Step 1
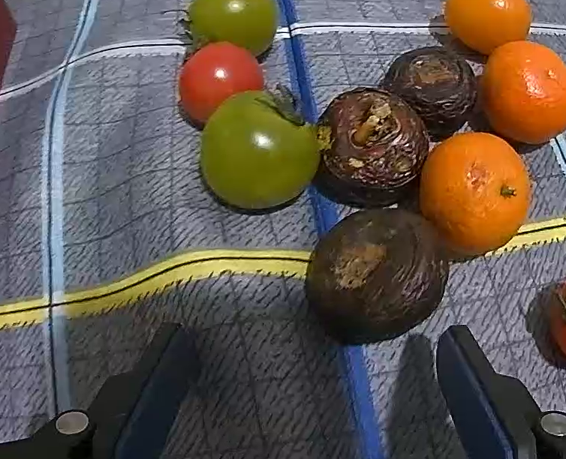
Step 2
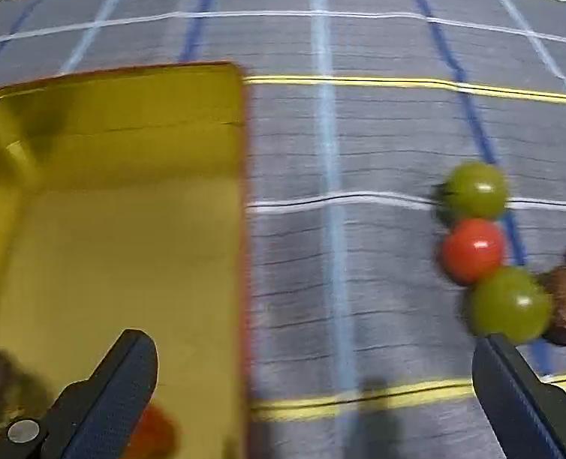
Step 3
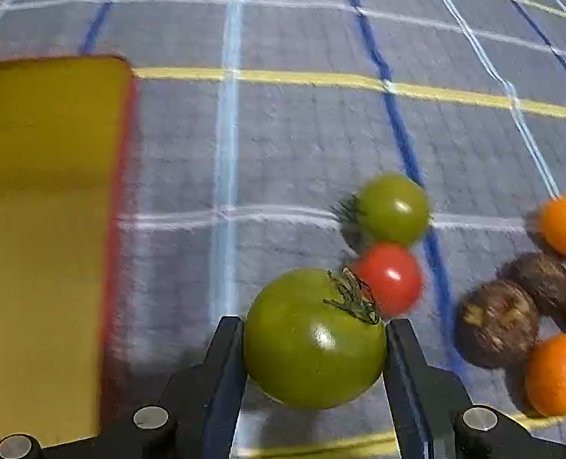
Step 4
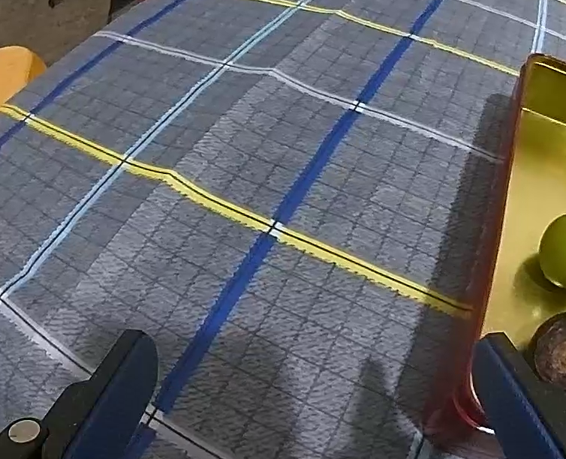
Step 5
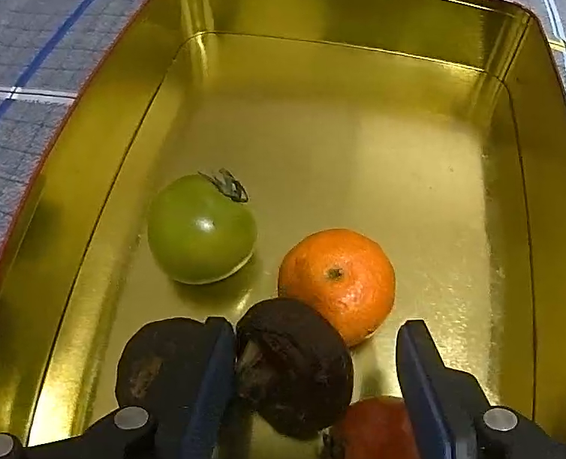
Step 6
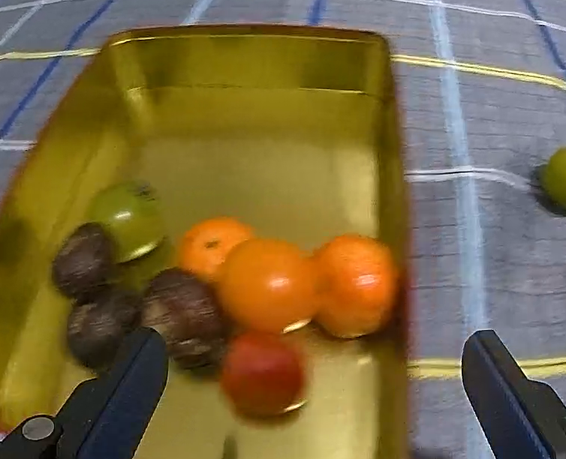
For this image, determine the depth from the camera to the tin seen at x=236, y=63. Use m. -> 0.274
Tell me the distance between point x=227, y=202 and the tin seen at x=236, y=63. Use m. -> 0.097
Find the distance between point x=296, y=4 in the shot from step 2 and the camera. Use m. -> 0.384
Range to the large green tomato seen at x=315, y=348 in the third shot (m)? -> 0.102
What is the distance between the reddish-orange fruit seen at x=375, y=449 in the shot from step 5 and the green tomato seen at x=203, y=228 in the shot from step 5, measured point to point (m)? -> 0.084
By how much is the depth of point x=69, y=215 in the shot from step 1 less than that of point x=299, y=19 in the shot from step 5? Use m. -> 0.059
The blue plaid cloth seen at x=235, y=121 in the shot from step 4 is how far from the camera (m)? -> 0.278
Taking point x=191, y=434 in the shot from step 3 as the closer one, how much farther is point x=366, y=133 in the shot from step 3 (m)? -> 0.189
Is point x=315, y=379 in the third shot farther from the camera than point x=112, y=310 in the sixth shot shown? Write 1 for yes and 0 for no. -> 0
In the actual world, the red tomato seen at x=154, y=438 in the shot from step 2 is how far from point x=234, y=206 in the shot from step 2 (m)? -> 0.130
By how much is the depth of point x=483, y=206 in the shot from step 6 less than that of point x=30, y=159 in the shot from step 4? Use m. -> 0.039
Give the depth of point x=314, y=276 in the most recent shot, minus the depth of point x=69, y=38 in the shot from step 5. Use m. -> -0.077
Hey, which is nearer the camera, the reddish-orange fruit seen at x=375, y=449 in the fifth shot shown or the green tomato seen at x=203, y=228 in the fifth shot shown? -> reddish-orange fruit
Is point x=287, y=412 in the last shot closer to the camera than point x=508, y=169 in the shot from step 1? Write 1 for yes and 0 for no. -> 0
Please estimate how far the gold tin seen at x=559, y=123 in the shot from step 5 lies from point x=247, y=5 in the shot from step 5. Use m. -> 0.156
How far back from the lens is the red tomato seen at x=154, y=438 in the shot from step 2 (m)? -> 0.162
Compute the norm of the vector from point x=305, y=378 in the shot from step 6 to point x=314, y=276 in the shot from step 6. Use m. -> 0.039
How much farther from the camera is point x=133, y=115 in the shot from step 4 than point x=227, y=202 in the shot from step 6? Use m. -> 0.048
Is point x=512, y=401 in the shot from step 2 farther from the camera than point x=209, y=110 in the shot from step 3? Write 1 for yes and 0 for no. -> 0
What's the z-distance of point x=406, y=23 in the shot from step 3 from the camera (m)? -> 0.352
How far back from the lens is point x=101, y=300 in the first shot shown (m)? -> 0.142
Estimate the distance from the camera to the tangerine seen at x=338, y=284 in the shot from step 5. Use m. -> 0.135
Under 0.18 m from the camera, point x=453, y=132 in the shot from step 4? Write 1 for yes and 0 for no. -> 0
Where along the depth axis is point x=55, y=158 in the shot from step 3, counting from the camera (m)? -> 0.224
